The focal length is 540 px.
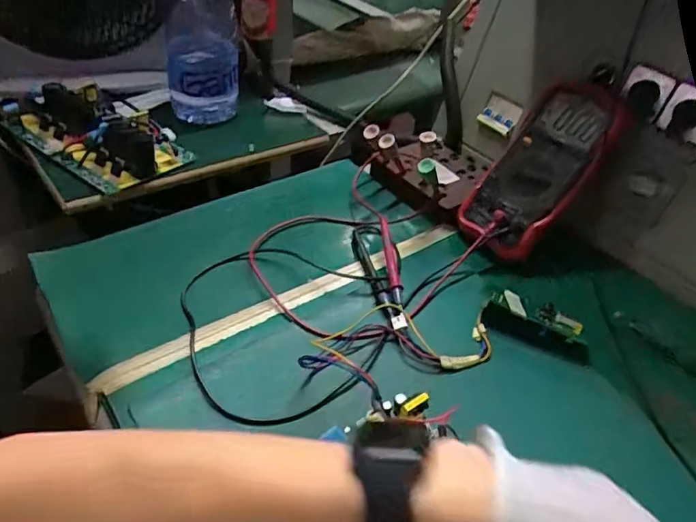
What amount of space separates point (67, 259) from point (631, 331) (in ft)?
1.880

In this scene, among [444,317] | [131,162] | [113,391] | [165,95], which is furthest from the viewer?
[165,95]

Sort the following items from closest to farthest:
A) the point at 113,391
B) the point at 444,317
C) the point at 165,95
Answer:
the point at 113,391 → the point at 444,317 → the point at 165,95

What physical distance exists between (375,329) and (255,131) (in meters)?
0.505

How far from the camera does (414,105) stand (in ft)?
3.432

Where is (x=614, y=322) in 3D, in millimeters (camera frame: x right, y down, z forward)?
(262, 61, 526)

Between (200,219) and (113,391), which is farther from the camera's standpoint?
(200,219)

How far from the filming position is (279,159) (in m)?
0.811

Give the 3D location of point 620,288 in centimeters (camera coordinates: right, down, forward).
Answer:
(27.7, 2.8, 54.4)

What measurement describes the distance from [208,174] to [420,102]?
19.71 inches

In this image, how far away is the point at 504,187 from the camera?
1.969 feet

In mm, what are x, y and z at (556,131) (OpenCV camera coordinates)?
(224, -140, 575)

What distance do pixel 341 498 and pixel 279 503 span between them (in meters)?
0.028

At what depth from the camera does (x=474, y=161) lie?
749 millimetres

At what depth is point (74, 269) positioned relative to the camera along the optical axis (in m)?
0.561

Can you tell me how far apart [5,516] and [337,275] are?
0.356 meters

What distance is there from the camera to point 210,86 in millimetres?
781

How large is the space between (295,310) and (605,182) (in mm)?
360

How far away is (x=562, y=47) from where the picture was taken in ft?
1.892

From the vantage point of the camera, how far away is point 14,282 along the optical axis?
41.63 inches

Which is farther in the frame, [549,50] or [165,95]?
[165,95]

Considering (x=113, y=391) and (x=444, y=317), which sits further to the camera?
(x=444, y=317)

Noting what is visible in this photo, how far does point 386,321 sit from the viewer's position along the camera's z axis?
1.664 ft
